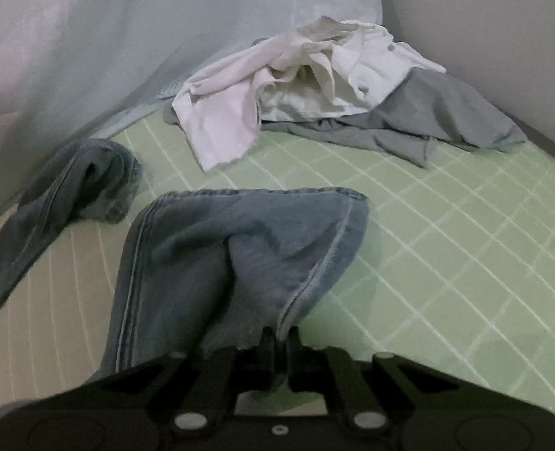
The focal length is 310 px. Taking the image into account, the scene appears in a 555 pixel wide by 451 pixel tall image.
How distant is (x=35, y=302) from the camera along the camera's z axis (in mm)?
242

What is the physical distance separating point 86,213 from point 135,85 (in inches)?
9.93

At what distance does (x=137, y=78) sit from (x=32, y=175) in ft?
0.79

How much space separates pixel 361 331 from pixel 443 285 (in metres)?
0.07

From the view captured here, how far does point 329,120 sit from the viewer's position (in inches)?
13.44

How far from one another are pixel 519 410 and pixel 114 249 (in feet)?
1.04

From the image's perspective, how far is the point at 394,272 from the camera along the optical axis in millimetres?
212

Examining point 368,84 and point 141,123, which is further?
point 141,123

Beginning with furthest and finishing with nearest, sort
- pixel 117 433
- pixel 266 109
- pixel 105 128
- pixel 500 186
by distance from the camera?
pixel 105 128, pixel 266 109, pixel 500 186, pixel 117 433

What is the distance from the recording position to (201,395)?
0.06 metres

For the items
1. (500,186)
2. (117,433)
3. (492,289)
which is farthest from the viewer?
(500,186)

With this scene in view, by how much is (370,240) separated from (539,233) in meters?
0.18

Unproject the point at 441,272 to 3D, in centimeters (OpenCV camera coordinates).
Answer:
(12.5, 3.3, 20.6)

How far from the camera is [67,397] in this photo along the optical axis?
51mm

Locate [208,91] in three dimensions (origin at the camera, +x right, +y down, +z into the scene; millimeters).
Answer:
(-94, -186, 385)

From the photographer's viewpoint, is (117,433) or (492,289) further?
(492,289)

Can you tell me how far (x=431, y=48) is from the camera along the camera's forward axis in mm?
460

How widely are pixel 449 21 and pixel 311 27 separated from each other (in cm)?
35.4

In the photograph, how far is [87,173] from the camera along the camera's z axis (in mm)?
278

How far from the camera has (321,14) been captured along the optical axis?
46.2 cm

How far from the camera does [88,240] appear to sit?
11.30 inches

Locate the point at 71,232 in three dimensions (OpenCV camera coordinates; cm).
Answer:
(-24.5, 0.2, 30.2)

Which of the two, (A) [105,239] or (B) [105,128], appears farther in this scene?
(B) [105,128]
